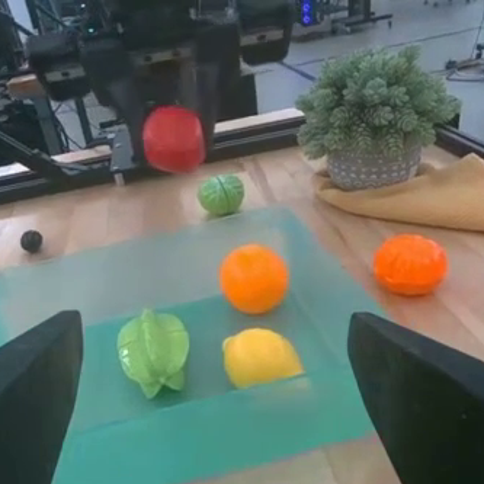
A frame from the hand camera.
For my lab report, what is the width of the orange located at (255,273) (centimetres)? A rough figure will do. Roughly 5 centimetres.
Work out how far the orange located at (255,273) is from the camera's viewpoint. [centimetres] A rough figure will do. Roughly 36 centimetres.
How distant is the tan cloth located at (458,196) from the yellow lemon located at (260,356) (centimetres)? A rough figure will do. Roughly 28 centimetres.
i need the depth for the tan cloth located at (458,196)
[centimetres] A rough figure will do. Roughly 43 centimetres.
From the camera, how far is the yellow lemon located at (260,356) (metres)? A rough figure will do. Roughly 0.29 metres.
